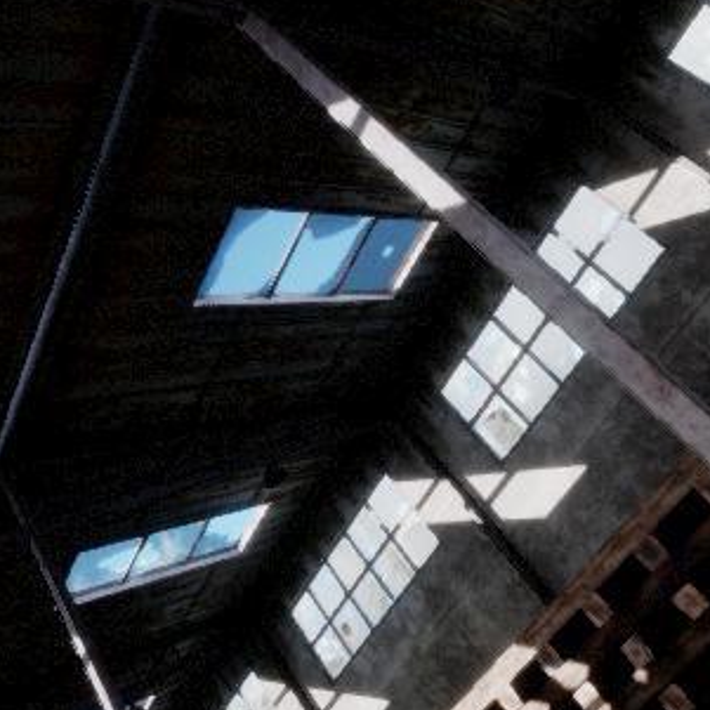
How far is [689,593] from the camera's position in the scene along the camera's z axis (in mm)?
6549

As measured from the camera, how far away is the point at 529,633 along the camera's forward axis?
7997mm

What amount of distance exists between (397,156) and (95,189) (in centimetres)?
477

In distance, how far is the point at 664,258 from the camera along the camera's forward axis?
489 inches

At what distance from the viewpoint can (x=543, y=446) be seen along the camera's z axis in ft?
48.2

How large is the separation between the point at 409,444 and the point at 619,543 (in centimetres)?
998

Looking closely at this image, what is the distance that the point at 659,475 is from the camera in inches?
519

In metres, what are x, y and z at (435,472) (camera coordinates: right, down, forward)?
(1.78, 2.34, 16.63)

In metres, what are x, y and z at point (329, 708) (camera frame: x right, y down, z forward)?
(-0.52, 8.33, 20.14)

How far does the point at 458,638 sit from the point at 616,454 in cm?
575

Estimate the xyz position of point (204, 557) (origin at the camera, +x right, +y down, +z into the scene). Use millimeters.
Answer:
(-3377, 4438, 18613)

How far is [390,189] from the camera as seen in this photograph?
40.2 feet

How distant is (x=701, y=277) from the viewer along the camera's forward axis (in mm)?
12051

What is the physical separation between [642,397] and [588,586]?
3.21 m

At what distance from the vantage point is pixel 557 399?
1429cm

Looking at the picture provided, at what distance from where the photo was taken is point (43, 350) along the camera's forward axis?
10516 millimetres
